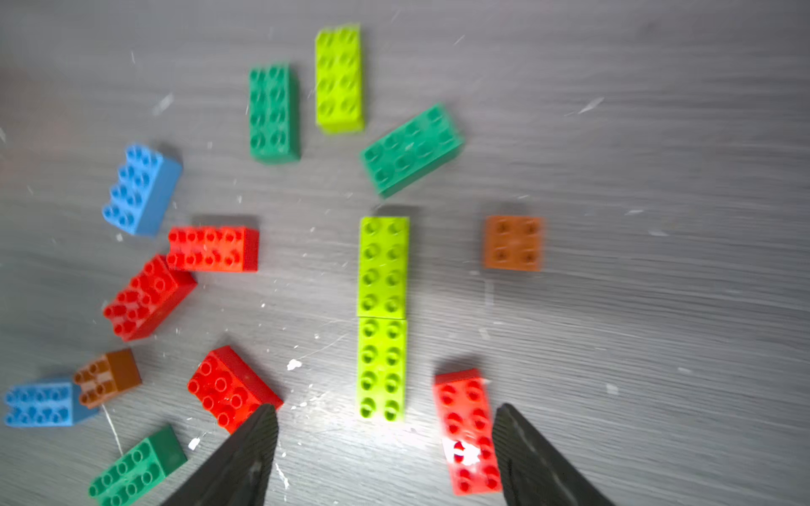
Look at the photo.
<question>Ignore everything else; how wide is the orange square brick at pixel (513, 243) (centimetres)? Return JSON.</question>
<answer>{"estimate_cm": 3.4}</answer>
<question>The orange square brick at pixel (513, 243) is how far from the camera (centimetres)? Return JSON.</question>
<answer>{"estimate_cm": 17.6}</answer>
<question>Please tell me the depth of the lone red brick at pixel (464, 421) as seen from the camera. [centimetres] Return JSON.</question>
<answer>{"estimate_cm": 17.7}</answer>
